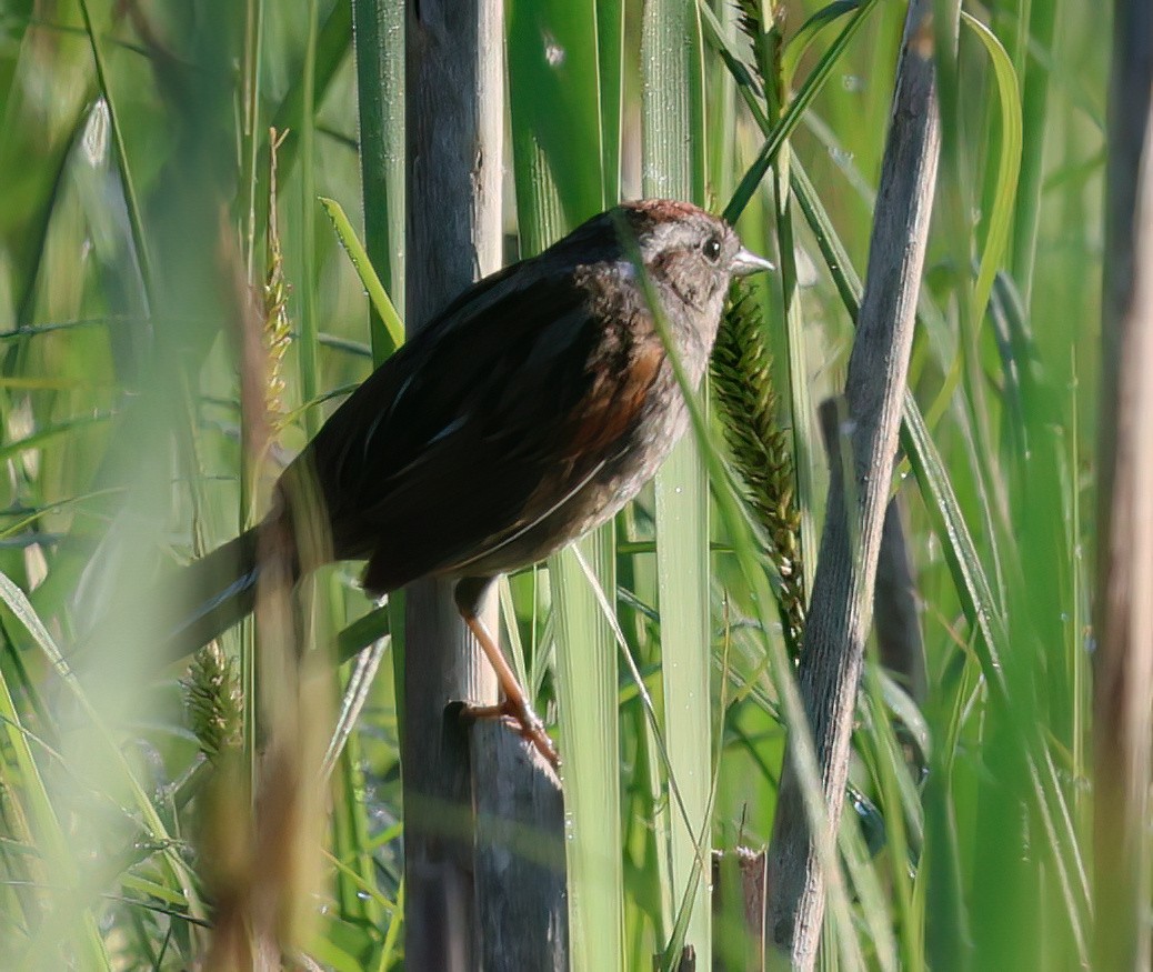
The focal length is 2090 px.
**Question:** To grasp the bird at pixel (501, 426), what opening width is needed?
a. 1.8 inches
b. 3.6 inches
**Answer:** a

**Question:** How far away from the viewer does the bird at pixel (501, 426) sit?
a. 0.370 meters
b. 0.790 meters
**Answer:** a

